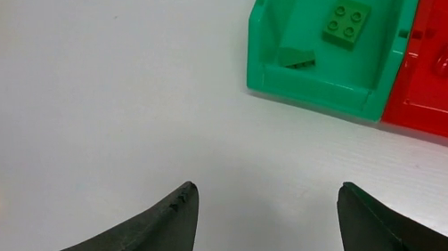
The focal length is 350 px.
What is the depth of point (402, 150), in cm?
31.5
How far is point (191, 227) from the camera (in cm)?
13.3
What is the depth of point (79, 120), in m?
0.36
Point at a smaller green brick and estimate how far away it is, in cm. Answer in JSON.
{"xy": [350, 14], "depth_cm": 32.5}
